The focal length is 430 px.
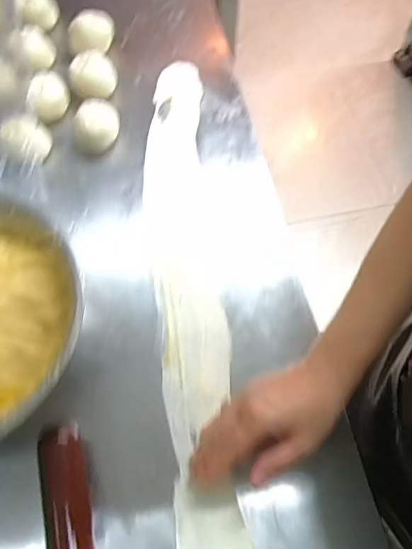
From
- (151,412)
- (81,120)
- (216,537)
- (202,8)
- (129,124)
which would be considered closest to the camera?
(216,537)

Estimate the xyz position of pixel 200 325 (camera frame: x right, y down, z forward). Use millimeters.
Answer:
(-6, 54, 456)

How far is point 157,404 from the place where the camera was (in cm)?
45.5

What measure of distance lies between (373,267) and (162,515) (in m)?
0.306

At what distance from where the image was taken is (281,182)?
1.498 meters

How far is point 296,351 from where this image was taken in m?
0.460

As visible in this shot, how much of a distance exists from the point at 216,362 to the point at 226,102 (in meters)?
0.365

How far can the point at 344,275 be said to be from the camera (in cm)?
142.1

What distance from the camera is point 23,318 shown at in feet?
1.467

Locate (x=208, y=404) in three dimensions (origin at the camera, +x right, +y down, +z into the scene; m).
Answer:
(0.003, 0.132, 0.434)

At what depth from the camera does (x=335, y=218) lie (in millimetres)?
1495

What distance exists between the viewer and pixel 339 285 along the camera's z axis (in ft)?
4.653

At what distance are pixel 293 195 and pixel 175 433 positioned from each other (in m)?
1.208

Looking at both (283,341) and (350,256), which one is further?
(350,256)

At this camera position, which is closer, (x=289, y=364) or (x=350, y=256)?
(x=289, y=364)

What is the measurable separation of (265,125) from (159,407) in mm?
1401

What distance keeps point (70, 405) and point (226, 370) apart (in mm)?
161

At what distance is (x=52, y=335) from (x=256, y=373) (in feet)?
0.713

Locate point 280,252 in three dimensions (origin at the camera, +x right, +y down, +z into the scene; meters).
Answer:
(0.239, -0.072, 1.373)

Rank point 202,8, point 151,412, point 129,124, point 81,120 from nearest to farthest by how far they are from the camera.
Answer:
point 151,412, point 81,120, point 129,124, point 202,8

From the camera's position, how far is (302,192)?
149.2cm

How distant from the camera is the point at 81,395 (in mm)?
435

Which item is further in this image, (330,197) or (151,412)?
(330,197)
